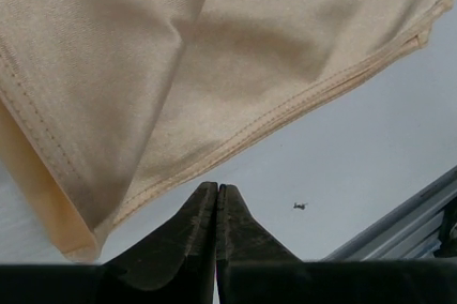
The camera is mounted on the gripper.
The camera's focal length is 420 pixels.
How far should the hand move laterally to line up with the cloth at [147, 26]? Left by 1.0 inches
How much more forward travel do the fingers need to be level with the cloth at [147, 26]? 1.8 inches
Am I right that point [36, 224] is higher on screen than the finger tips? No
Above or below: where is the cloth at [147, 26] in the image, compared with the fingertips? Above
